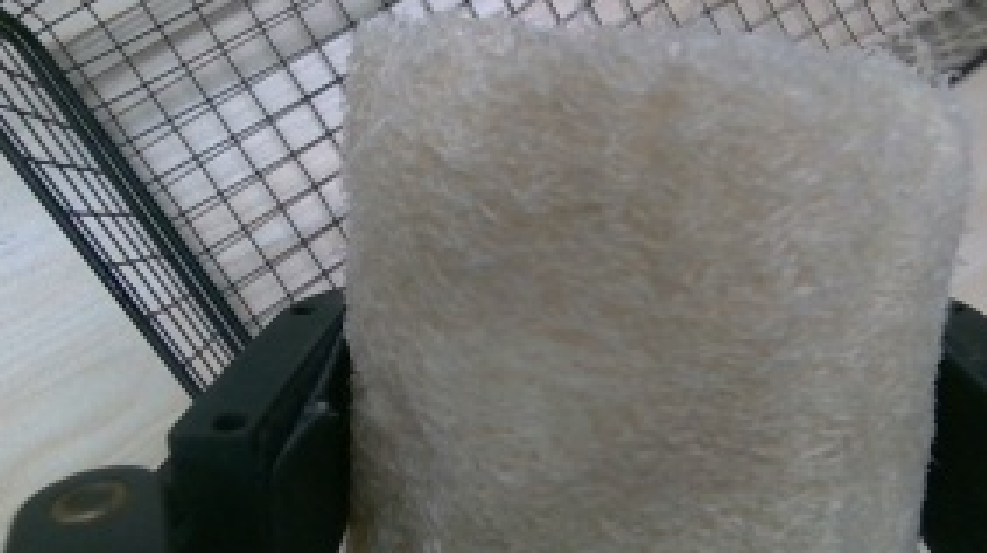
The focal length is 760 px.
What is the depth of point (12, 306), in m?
0.223
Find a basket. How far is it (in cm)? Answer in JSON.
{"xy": [131, 5], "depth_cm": 22.6}
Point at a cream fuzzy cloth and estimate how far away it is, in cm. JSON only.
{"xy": [656, 204], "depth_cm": 6.3}
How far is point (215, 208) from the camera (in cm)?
23.7
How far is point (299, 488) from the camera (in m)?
0.070
